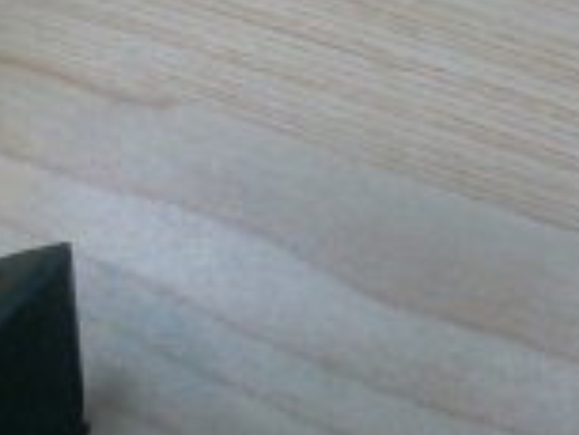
For the log: distance between the surface at x=463, y=383 and the surface at x=346, y=387? Reply in plain English.
=> I'd say 15 mm.
When you look at this picture and think about how far things are from the camera, which would you say is nearer, the surface at x=456, y=187 or the surface at x=58, y=296? Reply in plain English.
=> That would be the surface at x=58, y=296.
Which one is more distant from the lens: the surface at x=463, y=383 or the surface at x=372, y=1? Reply in plain English.
=> That would be the surface at x=372, y=1.
